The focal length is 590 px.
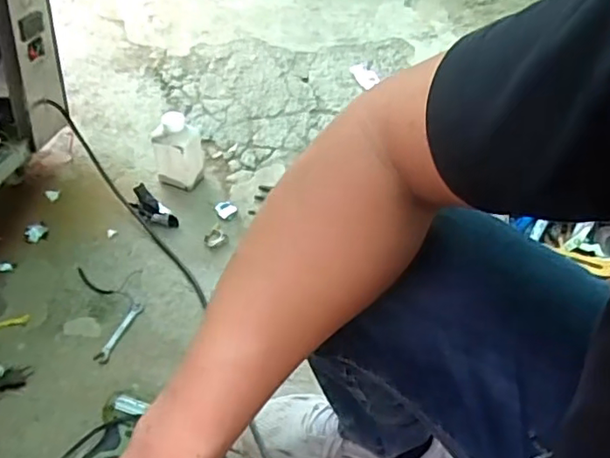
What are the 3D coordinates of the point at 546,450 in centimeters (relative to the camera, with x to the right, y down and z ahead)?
(18.4, 16.9, 44.8)

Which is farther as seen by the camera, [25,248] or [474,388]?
[25,248]

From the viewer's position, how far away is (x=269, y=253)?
342mm

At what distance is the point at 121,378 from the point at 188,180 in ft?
1.339

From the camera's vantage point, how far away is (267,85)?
1.353 meters

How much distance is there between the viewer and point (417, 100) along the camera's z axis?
0.315 metres

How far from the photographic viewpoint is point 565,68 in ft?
0.779

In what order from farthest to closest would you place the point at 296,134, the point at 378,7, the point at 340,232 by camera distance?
the point at 378,7 > the point at 296,134 > the point at 340,232

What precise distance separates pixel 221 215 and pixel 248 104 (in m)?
0.323

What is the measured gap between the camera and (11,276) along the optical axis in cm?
98.7

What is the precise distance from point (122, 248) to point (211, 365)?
75.0 centimetres

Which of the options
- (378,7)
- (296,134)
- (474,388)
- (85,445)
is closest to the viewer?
(474,388)

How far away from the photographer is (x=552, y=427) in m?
0.448

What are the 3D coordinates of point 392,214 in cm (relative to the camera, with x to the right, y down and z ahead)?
(5.0, -0.8, 33.7)

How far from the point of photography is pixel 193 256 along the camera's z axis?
3.392 ft

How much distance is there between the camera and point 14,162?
0.974 metres

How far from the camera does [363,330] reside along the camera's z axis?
427 millimetres

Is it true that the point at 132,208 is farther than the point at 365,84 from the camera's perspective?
No

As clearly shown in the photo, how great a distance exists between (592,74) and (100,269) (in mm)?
918

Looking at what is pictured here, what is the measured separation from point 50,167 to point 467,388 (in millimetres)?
994

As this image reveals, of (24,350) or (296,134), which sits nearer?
(24,350)

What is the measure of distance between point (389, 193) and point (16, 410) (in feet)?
2.387

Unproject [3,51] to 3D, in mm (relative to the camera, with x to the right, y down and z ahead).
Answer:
(-501, -296, 977)
